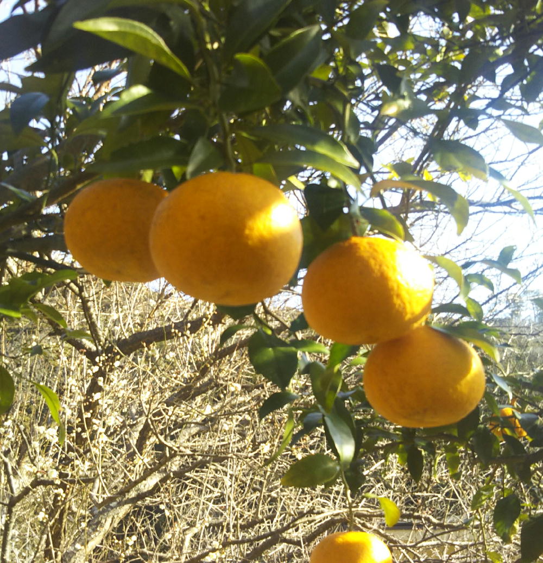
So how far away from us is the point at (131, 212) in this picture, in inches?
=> The point at (131, 212) sits about 17.9 in away.
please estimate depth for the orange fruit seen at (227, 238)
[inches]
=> Maybe 15.5 in.
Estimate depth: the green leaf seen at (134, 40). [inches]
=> The camera is 14.4 in from the green leaf seen at (134, 40).
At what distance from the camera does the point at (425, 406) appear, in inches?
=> 20.3 in or so.
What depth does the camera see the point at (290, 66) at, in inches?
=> It's roughly 16.7 in from the lens.
